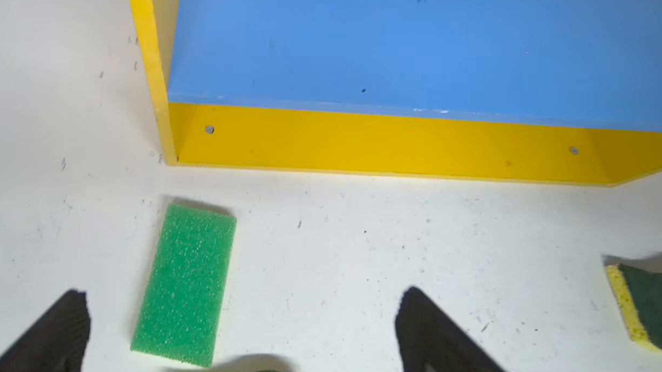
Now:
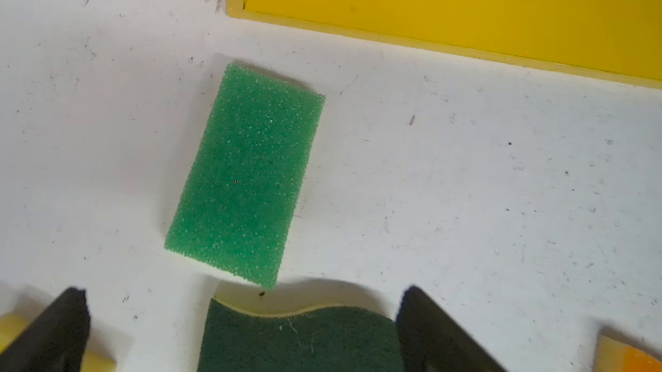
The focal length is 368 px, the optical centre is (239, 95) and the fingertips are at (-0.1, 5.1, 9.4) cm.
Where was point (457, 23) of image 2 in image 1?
[321, 152]
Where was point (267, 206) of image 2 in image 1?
[202, 305]
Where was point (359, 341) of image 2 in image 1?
out of view
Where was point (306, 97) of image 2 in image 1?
[224, 220]
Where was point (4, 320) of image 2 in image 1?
out of view
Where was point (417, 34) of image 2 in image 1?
[296, 163]
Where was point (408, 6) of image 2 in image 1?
[288, 145]
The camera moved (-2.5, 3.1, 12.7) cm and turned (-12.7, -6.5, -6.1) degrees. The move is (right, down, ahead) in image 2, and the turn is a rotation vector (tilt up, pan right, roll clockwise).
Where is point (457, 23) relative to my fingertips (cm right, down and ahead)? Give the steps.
Same point in image 1: (321, 152)
Lens distortion: small
Without the rotation = (321, 152) rotated by (12.7, 6.5, 6.1) degrees = (363, 81)
Parallax in x = 363 - 457 = -94 px
Pixels from centre = 363 - 239 = 124 px
Depth = (focal length * move right - pixels from centre * move ahead) / parallax = (368 * (-2.5) - 124 * 12.7) / (-94) = (-920 - 1574.8) / (-94) = -2494.8 / (-94) = 26.5 cm
Right of the camera: about 15.7 cm
Down from the camera: about -4.9 cm
Offset = (right, down, depth) - fingertips = (15.7, -4.9, 26.5) - (-0.1, 5.1, 9.4) = (15.8, -10.0, 17.1) cm
Would closing now pinch that exact spot? no
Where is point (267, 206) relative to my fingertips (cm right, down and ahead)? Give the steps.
Same point in image 1: (202, 305)
Lens distortion: small
Without the rotation = (202, 305) rotated by (12.7, 6.5, 6.1) degrees = (230, 204)
Parallax in x = 230 - 267 = -37 px
Pixels from centre = 230 - 239 = -9 px
Depth = (focal length * move right - pixels from centre * move ahead) / parallax = (368 * (-2.5) - (-9) * 12.7) / (-37) = (-920 - (-114.3)) / (-37) = -805.7 / (-37) = 21.8 cm
Right of the camera: about 1.7 cm
Down from the camera: about 6.2 cm
Offset = (right, down, depth) - fingertips = (1.7, 6.2, 21.8) - (-0.1, 5.1, 9.4) = (1.8, 1.1, 12.4) cm
Would closing now pinch that exact spot? no
